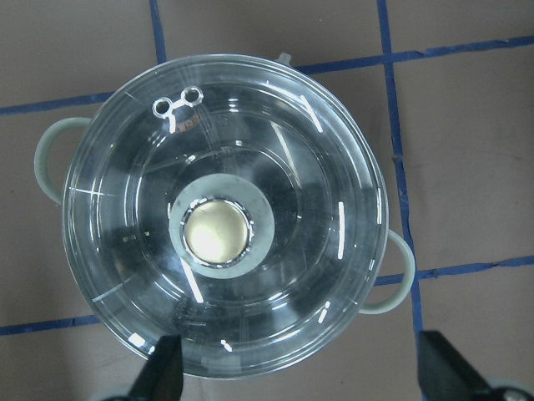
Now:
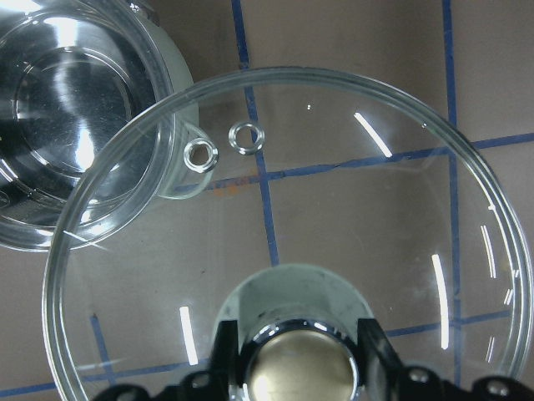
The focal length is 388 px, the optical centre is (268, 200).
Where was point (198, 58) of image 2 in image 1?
hidden
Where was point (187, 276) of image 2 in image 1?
[323, 388]
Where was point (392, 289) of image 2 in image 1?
out of view
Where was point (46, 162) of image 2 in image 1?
hidden
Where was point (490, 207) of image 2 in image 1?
out of view
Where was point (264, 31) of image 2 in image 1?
[420, 124]
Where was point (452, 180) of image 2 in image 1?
out of view
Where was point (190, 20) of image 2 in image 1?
hidden
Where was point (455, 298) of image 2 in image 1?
out of view
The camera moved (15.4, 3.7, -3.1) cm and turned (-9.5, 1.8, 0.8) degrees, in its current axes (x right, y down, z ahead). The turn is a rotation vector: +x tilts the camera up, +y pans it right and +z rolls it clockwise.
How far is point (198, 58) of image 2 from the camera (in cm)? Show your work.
Match in image 1: hidden, so can't triangulate
Depth ≈ 44.1 cm
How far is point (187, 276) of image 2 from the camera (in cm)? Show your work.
Match in image 1: (323, 388)
Lens distortion: small
Corrected for the turn = (323, 388) rotated by (9.5, -1.8, -0.8) degrees = (310, 313)
Shift in x = 310 - 187 = 123 px
Pixels from centre = 310 - 268 = 42 px
Depth = (focal length × move right - pixels from centre × move ahead) / shift = (388 × 15.4 - 42 × (-3.1)) / 123 = (5975.2 - (-130.2)) / 123 = 6105.4 / 123 = 49.6 cm
